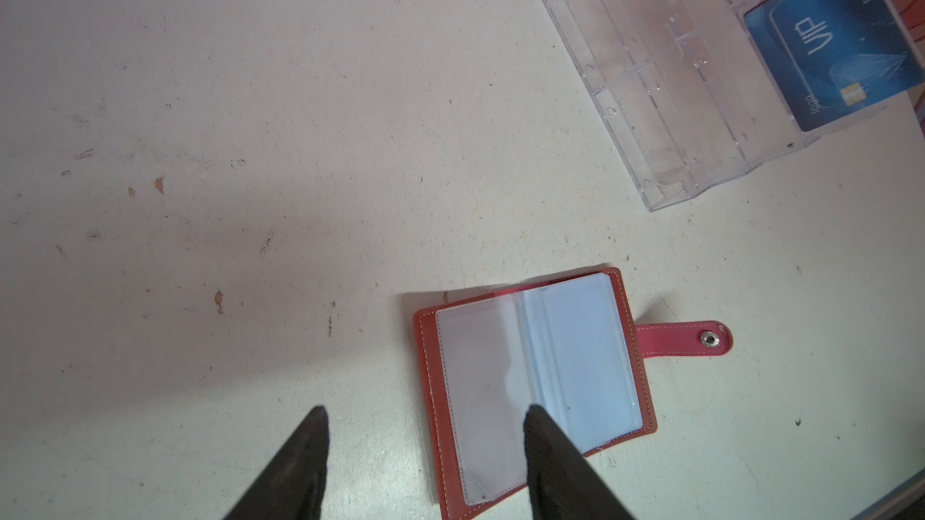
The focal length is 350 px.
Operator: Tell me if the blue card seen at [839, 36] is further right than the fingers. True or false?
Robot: True.
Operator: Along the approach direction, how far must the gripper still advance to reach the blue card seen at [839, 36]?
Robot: 18.4 centimetres.
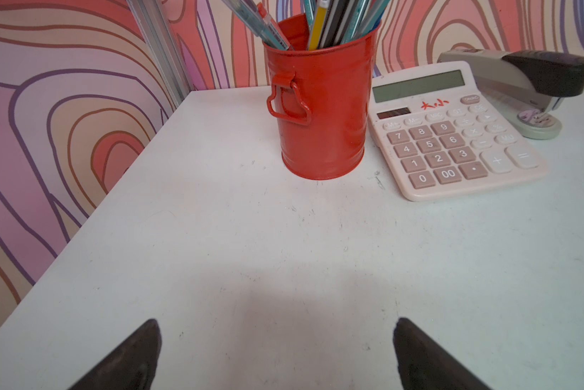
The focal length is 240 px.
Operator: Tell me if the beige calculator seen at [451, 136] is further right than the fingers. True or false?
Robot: True.
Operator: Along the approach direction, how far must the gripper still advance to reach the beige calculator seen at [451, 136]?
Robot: 16.2 centimetres.
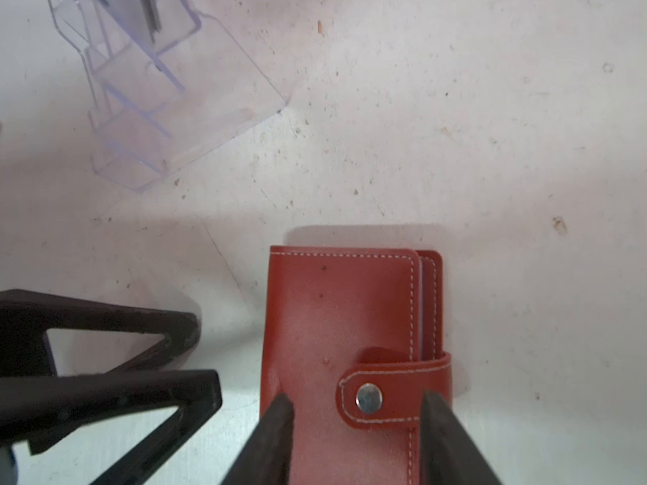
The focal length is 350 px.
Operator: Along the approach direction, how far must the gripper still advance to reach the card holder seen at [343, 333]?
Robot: 4.7 centimetres.
